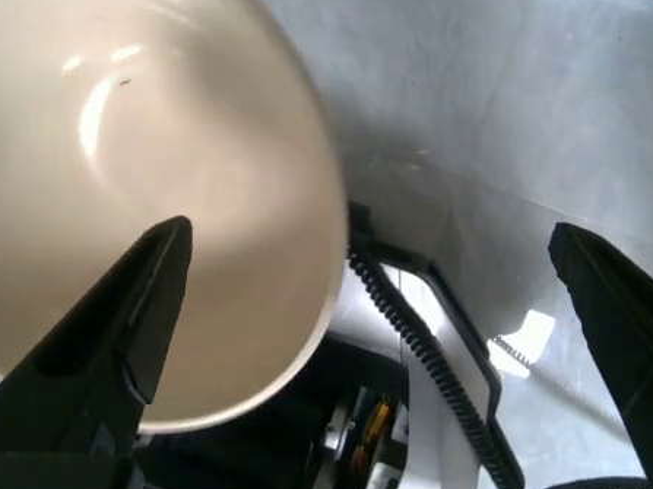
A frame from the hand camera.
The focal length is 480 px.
<question>I need to know: is the point at x=465, y=95 over 31 cm from the camera? Return a boolean.</question>
<answer>True</answer>
<question>Is the point at x=533, y=349 out past 40 cm from the camera? Return a boolean.</question>
<answer>True</answer>
<question>The point at x=422, y=450 or the point at x=437, y=222: which one is farther away from the camera?</question>
<answer>The point at x=437, y=222</answer>
<question>The point at x=490, y=247 is how far from the camera?</question>
<answer>Approx. 69.3 cm</answer>
<question>Work out how far the point at x=379, y=107 is from the camera's viewpoint.</question>
<answer>Approx. 67.9 cm</answer>
